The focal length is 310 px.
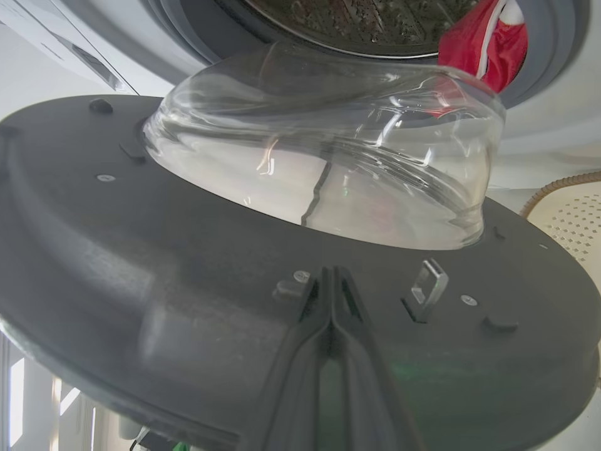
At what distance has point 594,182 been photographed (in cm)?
34.1

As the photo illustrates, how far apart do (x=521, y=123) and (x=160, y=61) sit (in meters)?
0.40

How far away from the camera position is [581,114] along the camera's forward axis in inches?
10.03

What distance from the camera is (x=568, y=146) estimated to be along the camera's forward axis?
1.050 ft

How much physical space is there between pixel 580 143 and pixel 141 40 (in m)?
0.47

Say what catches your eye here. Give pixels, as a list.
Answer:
- clothes [487, 41]
- latch hook [428, 284]

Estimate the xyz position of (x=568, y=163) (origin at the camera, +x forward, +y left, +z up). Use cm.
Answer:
(35.4, -33.5, 7.8)

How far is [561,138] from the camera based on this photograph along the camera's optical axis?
312 millimetres

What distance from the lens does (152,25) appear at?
0.28m

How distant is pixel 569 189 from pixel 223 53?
45.2cm

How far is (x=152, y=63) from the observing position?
33.7 centimetres

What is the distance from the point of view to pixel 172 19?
0.27 meters

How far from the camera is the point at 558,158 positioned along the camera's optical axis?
0.36m

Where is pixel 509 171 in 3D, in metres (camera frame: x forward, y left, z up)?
(0.465, -0.333, 0.086)
